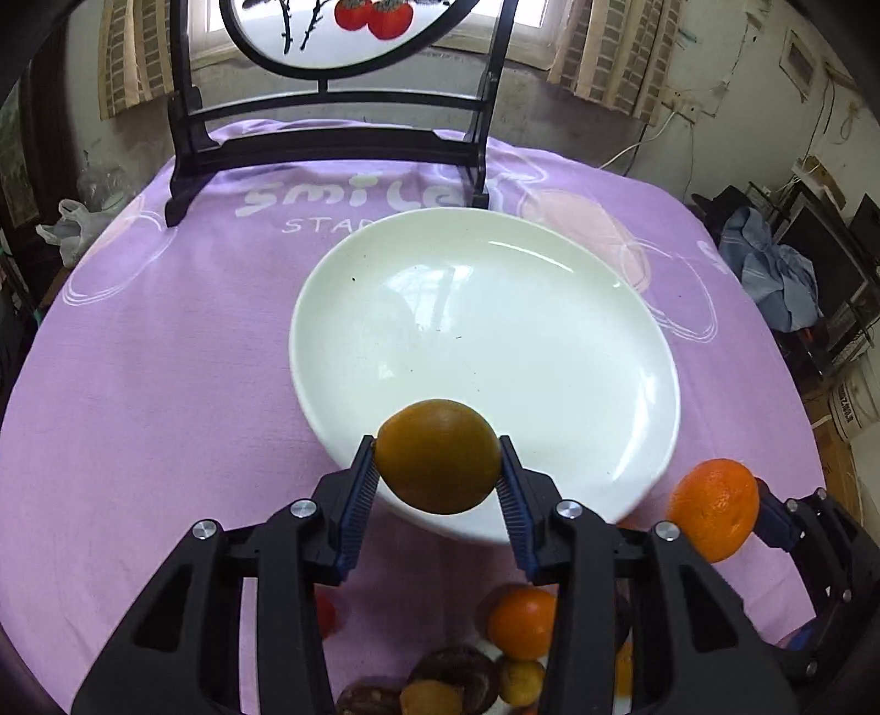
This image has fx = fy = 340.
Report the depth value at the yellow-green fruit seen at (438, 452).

I'd say 0.095 m.

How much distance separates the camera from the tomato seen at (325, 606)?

0.118 m, roughly.

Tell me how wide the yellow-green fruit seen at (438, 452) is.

I'd put it at 0.037 m.

